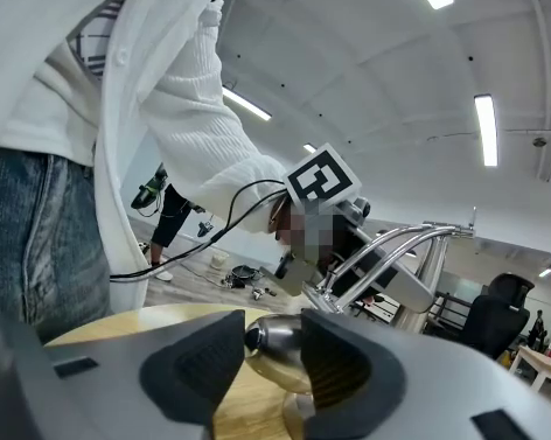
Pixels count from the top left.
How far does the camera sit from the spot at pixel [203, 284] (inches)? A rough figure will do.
83in.

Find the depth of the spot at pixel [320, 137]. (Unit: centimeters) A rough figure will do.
445cm.

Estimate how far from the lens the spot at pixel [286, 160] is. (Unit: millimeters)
4895mm.

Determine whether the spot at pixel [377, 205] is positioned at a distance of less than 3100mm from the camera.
No.

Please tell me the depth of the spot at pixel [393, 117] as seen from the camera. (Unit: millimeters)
2835mm.

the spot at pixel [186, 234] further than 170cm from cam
Yes.

